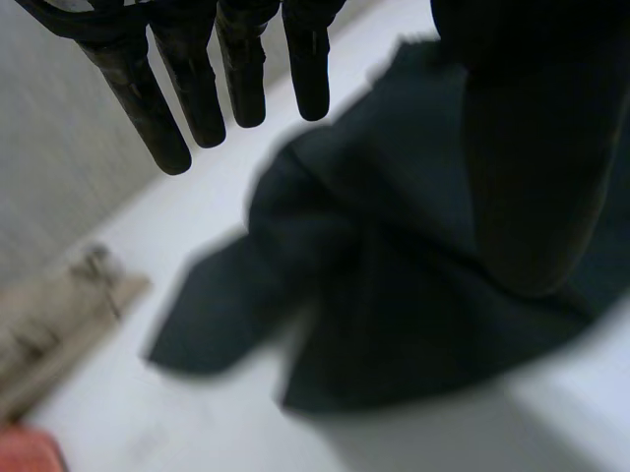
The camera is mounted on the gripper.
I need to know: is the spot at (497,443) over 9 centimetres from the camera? yes
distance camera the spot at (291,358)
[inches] 10.1 inches
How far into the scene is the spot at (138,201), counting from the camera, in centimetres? 70.2 centimetres
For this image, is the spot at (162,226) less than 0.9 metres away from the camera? yes
